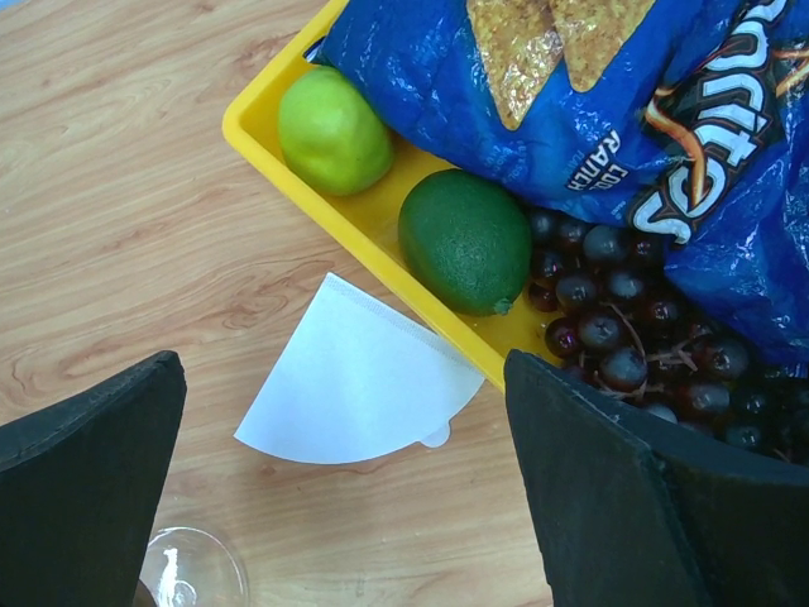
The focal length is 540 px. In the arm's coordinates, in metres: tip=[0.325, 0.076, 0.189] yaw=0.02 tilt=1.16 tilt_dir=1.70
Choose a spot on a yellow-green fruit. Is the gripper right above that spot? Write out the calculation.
Yellow-green fruit: pixel (336, 146)
Spot straight below the gripper: (413, 410)
Offset right in the picture ≈ -0.027 m
Offset up in the picture ≈ 0.136 m
Picture right, in the arm's axes = (cos(yaw), sin(yaw)) = (cos(0.02), sin(0.02)) = (1.000, 0.020)
Picture up, in the arm's axes = (-sin(yaw), cos(yaw)) = (-0.020, 1.000)
Move = offset right · picture right + offset up · picture up = -0.027 · (1.000, 0.020) + 0.136 · (-0.020, 1.000) = (-0.030, 0.135) m
New position = tip + move = (0.325, 0.076) + (-0.030, 0.135) = (0.295, 0.211) m
Distance to move = √((-0.030)² + 0.135²) = 0.138 m
Lined up (within 0.02 m)? 0.138 ≥ 0.02, so no
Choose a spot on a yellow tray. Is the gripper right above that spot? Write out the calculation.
Yellow tray: pixel (248, 120)
Spot straight below the gripper: (413, 410)
Offset right in the picture ≈ -0.083 m
Offset up in the picture ≈ 0.165 m
Picture right, in the arm's axes = (cos(yaw), sin(yaw)) = (cos(0.02), sin(0.02)) = (1.000, 0.020)
Picture up, in the arm's axes = (-sin(yaw), cos(yaw)) = (-0.020, 1.000)
Move = offset right · picture right + offset up · picture up = -0.083 · (1.000, 0.020) + 0.165 · (-0.020, 1.000) = (-0.086, 0.163) m
New position = tip + move = (0.325, 0.076) + (-0.086, 0.163) = (0.239, 0.239) m
Distance to move = √((-0.086)² + 0.163²) = 0.184 m
Lined up (within 0.02 m)? 0.184 ≥ 0.02, so no
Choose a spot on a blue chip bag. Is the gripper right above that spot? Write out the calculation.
Blue chip bag: pixel (679, 120)
Spot straight below the gripper: (413, 410)
Offset right in the picture ≈ 0.125 m
Offset up in the picture ≈ 0.105 m
Picture right, in the arm's axes = (cos(yaw), sin(yaw)) = (cos(0.02), sin(0.02)) = (1.000, 0.020)
Picture up, in the arm's axes = (-sin(yaw), cos(yaw)) = (-0.020, 1.000)
Move = offset right · picture right + offset up · picture up = 0.125 · (1.000, 0.020) + 0.105 · (-0.020, 1.000) = (0.123, 0.107) m
New position = tip + move = (0.325, 0.076) + (0.123, 0.107) = (0.448, 0.183) m
Distance to move = √(0.123² + 0.107²) = 0.163 m
Lined up (within 0.02 m)? 0.163 ≥ 0.02, so no
